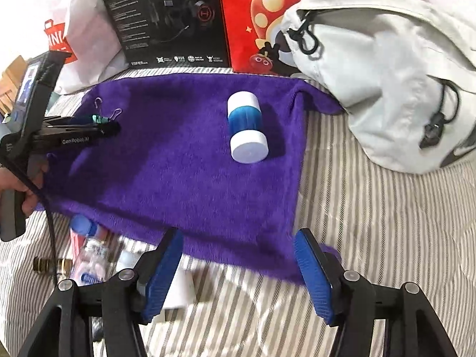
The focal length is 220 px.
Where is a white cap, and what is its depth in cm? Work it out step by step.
Location: (249, 147)
Edge pixels: (231, 148), (267, 144)
Apparent span = √((267 − 231)² + (148 − 144)²) = 36 px
Physical span ≈ 3.4 cm
Distance from the camera = focal length × physical span / apparent span = 220 × 3.4 / 36 = 20.8 cm
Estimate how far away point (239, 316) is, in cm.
15.6
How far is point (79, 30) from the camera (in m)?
0.24
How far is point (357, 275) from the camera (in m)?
0.07
